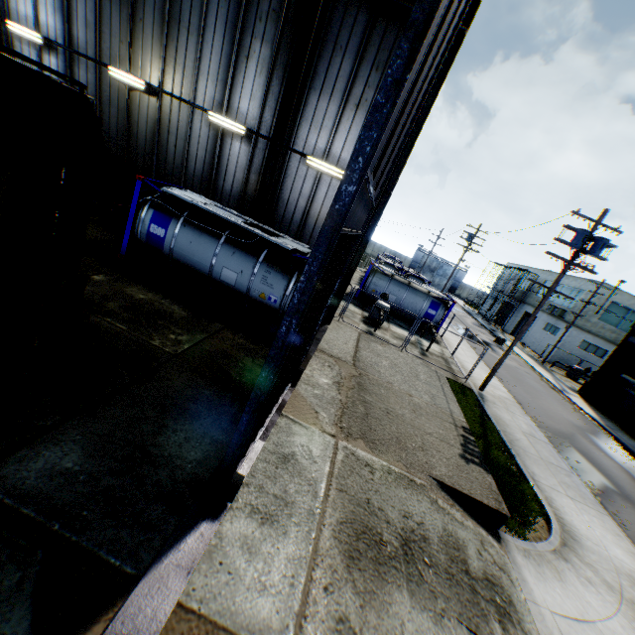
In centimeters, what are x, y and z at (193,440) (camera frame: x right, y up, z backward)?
(-222, -220, -571)

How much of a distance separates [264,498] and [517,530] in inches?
268

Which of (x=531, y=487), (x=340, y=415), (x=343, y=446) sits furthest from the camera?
(x=531, y=487)

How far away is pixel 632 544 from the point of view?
9531 millimetres

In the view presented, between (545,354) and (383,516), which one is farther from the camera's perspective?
(545,354)

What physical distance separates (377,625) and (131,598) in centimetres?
311

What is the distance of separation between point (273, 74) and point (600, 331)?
40.4 m

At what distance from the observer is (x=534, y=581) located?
6672mm

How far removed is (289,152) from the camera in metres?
12.4

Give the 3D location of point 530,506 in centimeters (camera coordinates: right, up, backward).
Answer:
(611, -543, -912)

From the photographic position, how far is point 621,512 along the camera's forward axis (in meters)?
11.5

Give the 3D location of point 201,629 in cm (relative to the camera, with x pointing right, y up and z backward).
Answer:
(-127, -342, -348)

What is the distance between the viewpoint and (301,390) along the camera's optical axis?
8664 mm

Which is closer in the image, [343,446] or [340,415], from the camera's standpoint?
[343,446]

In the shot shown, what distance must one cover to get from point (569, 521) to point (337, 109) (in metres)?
15.0

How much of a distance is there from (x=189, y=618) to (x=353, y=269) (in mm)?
12004

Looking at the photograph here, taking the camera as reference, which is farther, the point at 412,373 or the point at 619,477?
the point at 619,477

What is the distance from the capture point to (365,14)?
1002 cm

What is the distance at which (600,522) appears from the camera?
9.91 meters

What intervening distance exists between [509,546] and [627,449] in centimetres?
1783

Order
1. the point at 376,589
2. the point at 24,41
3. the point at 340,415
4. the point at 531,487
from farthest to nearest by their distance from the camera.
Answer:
1. the point at 24,41
2. the point at 531,487
3. the point at 340,415
4. the point at 376,589

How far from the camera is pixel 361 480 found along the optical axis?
21.4 feet

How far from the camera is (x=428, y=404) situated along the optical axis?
444 inches
